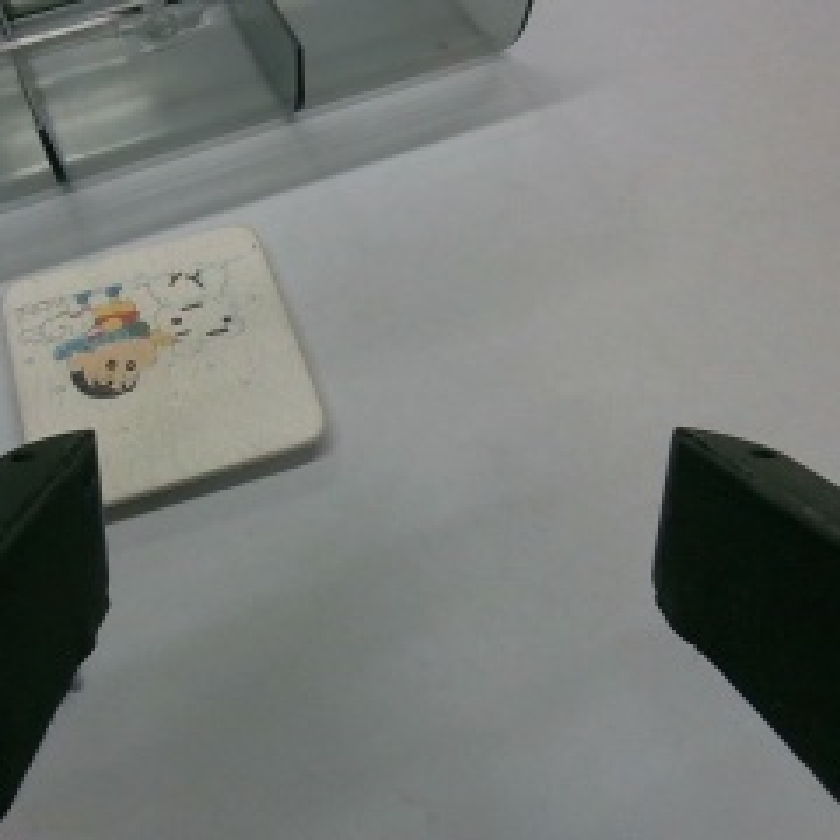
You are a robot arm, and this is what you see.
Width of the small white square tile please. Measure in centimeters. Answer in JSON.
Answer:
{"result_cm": 5.9}
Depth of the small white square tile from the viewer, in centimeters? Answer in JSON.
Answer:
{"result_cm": 15.9}
